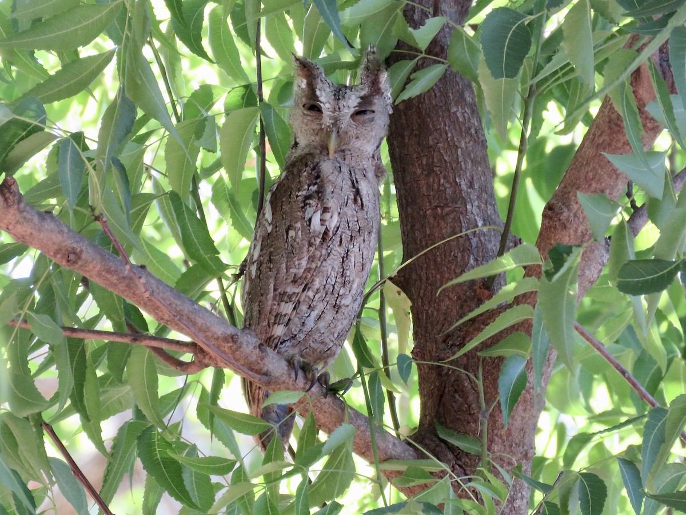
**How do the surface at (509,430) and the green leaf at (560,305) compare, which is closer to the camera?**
the green leaf at (560,305)

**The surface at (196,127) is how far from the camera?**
0.702m

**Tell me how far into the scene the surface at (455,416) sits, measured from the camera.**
0.737m

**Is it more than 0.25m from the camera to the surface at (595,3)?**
yes

